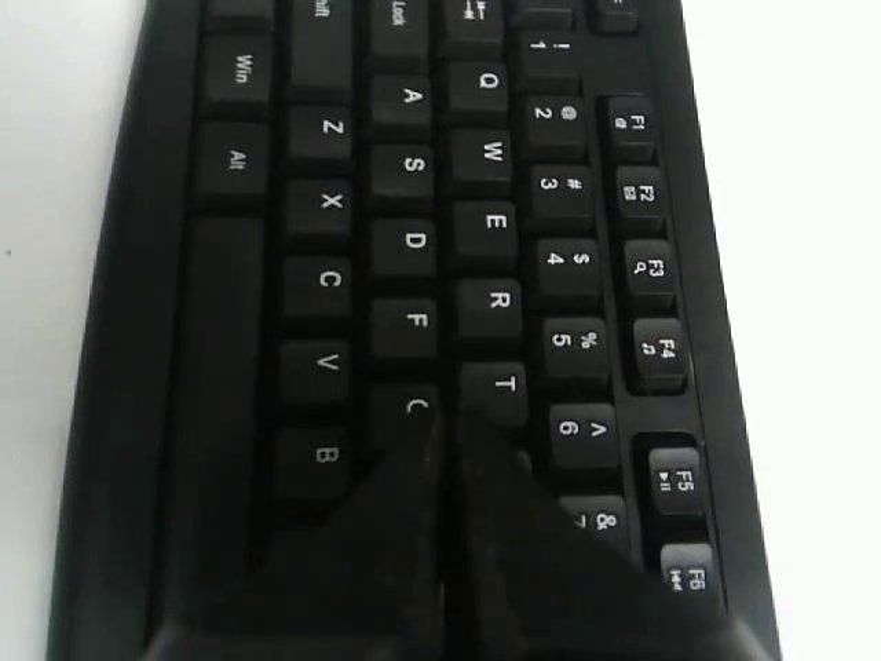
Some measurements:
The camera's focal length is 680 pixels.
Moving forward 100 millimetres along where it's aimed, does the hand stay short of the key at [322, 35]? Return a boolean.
false
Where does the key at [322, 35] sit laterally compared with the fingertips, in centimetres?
2.9 centimetres left
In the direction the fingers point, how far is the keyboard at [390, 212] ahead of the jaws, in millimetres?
~54 millimetres
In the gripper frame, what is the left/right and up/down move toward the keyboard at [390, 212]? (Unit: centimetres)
1.2 centimetres left and 3.8 centimetres up
